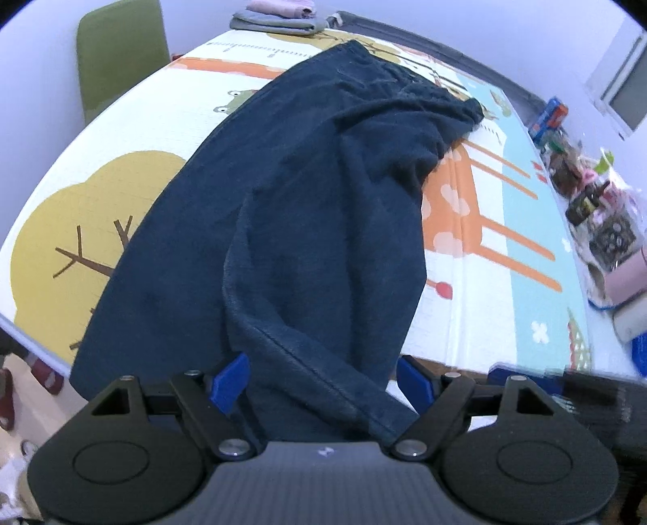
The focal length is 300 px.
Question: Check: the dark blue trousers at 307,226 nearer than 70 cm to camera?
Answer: Yes.

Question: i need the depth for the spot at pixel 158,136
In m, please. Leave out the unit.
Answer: 0.348

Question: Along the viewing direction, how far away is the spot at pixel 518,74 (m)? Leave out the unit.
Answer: 1.350

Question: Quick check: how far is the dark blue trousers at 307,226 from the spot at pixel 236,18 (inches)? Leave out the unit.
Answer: 29.3

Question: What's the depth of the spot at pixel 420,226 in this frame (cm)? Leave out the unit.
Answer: 33.1

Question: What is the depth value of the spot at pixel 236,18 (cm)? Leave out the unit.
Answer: 58.3

